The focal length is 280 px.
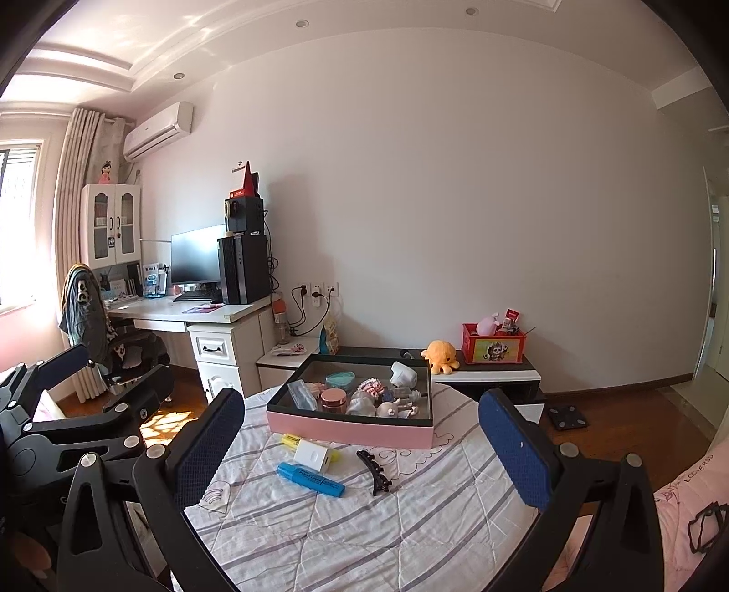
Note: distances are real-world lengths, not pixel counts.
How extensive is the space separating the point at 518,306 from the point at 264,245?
1.515 m

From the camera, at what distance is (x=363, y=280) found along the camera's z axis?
1.586 m

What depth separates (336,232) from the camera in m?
1.555

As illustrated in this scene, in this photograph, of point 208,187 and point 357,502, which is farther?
point 208,187

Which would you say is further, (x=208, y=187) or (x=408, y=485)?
(x=208, y=187)

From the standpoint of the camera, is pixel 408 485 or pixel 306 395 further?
pixel 306 395

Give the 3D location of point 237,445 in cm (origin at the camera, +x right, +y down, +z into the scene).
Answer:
(-20.4, 22.4, 40.1)

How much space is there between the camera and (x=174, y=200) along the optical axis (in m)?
1.715

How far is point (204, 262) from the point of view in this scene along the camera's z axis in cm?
157.5

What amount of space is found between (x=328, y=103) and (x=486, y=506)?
193.2 centimetres

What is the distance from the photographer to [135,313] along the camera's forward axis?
1.349 metres

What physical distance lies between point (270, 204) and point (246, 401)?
1.386 meters

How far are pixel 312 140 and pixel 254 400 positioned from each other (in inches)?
59.99

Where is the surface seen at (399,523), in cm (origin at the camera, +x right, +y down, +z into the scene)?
(4.8, 25.3, 26.3)

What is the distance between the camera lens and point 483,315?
4.931 ft

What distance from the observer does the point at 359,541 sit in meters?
0.241

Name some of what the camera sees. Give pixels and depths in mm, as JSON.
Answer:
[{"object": "pink box", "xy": [349, 430], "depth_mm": 419}, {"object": "yellow highlighter", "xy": [291, 441], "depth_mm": 413}, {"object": "striped cloth", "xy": [364, 524], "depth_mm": 265}, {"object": "blue highlighter", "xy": [311, 478], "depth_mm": 335}, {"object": "white charger", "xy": [311, 456], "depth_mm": 366}, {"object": "low cabinet", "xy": [479, 372], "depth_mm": 1266}]

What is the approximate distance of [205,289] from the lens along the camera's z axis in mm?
1716
